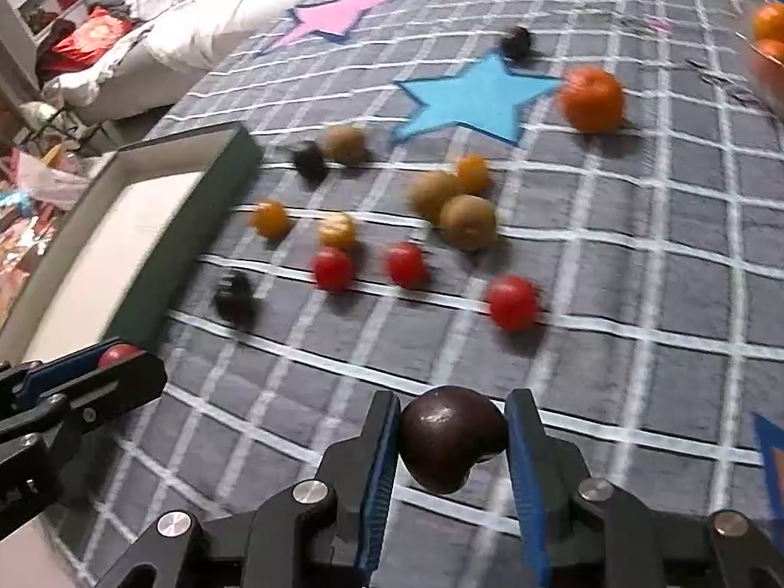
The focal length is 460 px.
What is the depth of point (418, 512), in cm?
15.5
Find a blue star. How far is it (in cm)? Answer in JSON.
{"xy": [476, 99], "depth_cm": 28.8}
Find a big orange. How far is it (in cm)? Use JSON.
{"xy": [592, 99], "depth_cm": 22.3}
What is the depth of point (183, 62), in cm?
130.6
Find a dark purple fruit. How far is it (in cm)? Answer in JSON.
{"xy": [450, 438], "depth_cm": 10.6}
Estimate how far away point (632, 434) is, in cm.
15.1
